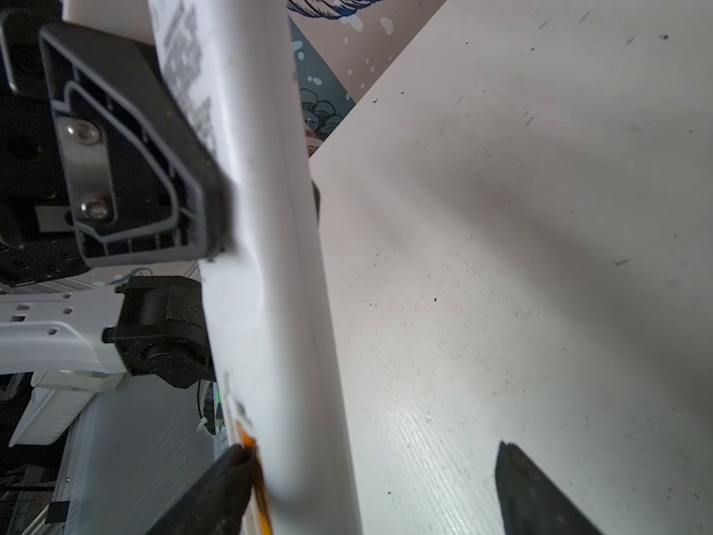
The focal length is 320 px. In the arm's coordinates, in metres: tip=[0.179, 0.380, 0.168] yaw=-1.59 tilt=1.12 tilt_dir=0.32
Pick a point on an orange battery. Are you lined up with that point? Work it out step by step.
Orange battery: pixel (259, 486)
Where the gripper would land if lowered vertically: (371, 459)
Error right in the image ≈ -0.020 m
Error up in the image ≈ -0.006 m
Image right, in the arm's axes = (cos(yaw), sin(yaw)) = (cos(-1.59), sin(-1.59)) = (-0.019, -1.000)
Image up, in the arm's axes = (-sin(yaw), cos(yaw)) = (1.000, -0.019)
Move = error right × image right + error up × image up = -0.020 × (-0.019, -1.000) + (-0.006) × (1.000, -0.019) = (-0.006, 0.020) m
Target = tip + move = (0.179, 0.380) + (-0.006, 0.020) = (0.173, 0.400) m
Distance to move = √((-0.006)² + 0.020²) = 0.021 m
Lined up (within 0.02 m)? 0.021 ≥ 0.02, so no
